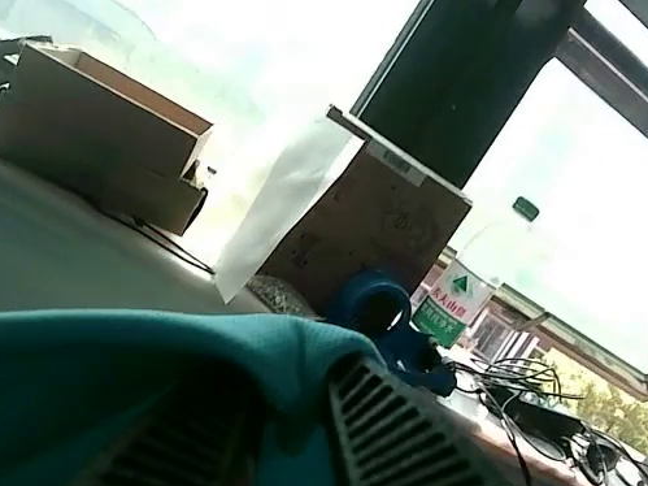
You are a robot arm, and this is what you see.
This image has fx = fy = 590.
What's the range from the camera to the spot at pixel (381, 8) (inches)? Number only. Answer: 34.4
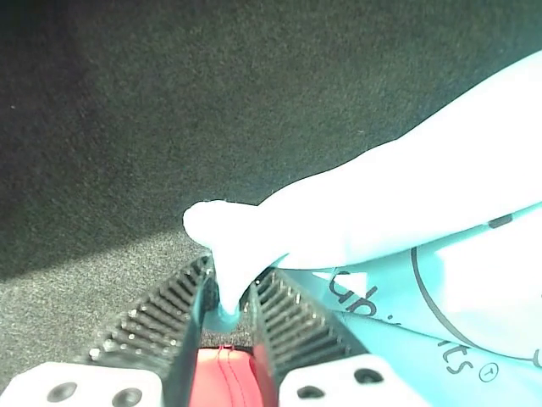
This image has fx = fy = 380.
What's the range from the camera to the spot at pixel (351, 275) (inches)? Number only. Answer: 5.6
